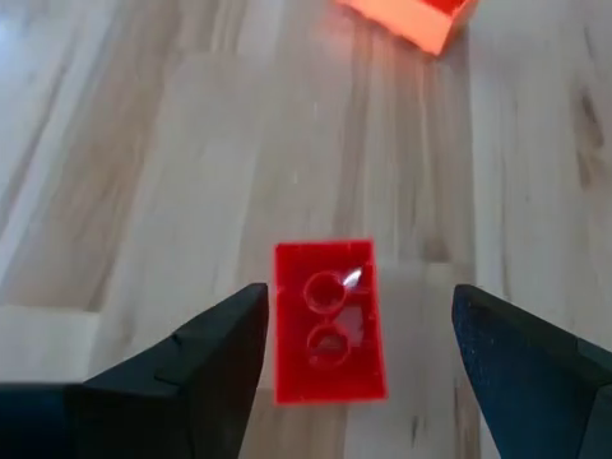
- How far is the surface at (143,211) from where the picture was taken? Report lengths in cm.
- 16.4 centimetres.
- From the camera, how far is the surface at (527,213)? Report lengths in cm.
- 15.8 centimetres.
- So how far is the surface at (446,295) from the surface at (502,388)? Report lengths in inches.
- 2.7 inches.
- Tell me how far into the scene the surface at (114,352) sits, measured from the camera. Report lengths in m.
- 0.145 metres.
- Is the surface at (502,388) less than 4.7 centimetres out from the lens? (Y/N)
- N.
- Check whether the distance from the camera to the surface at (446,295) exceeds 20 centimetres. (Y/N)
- N.
